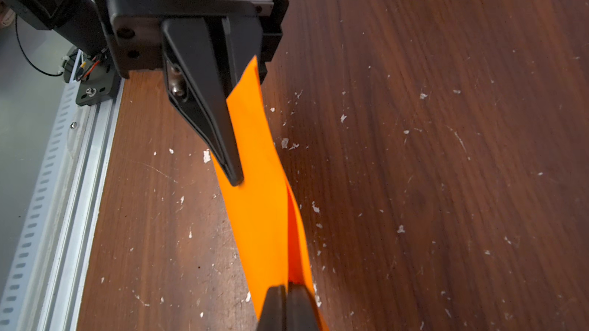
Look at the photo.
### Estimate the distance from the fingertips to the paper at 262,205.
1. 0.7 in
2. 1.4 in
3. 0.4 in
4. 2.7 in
2

